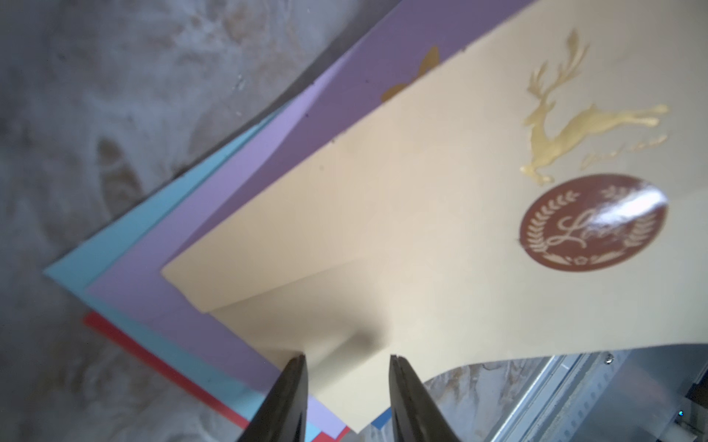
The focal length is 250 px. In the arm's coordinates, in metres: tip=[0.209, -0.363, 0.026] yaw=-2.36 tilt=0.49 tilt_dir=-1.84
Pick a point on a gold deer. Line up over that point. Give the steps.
Gold deer: pixel (568, 137)
Going straight down, the gripper lands at: (344, 361)
Offset right in the image ≈ 0.053 m
Offset up in the image ≈ 0.079 m
Image right, in the arm's axes = (cos(yaw), sin(yaw)) = (cos(-2.36), sin(-2.36)) = (-0.710, -0.704)
Image up, in the arm's axes = (-sin(yaw), cos(yaw)) = (0.704, -0.710)
Move = offset right · image right + offset up · image up = 0.053 · (-0.710, -0.704) + 0.079 · (0.704, -0.710) = (0.018, -0.093) m
Goal = tip + move = (0.209, -0.363) + (0.018, -0.093) = (0.227, -0.456) m
Length of the move = √(0.018² + (-0.093)²) = 0.095 m
Lined up before the move (within 0.02 m)? 0.095 ≥ 0.02, so no
